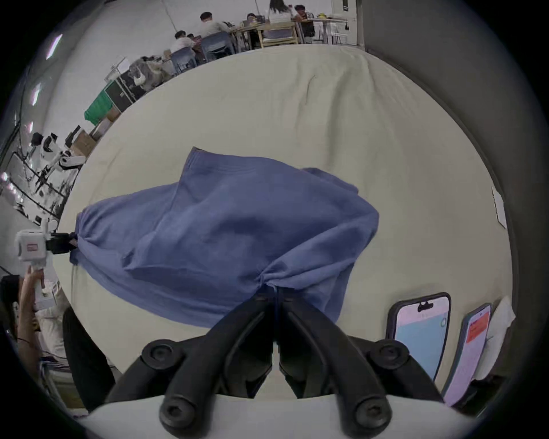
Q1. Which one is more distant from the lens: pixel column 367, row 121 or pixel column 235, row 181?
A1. pixel column 367, row 121

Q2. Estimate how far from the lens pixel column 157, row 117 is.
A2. 0.366 m

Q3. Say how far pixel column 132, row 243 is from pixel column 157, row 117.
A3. 0.476 m

